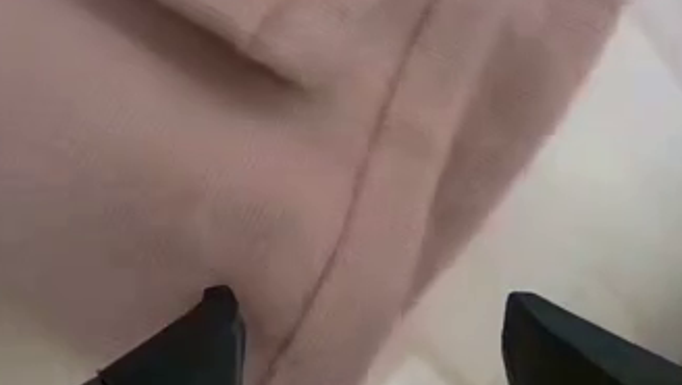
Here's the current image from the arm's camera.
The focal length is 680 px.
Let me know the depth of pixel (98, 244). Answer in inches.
It's about 5.1 inches away.
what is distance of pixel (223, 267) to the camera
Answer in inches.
That's 5.3 inches.
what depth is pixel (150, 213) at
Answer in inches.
The depth is 5.2 inches.
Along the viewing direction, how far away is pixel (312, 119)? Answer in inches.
I'd estimate 5.4 inches.
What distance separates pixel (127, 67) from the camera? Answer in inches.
About 5.0 inches from the camera.
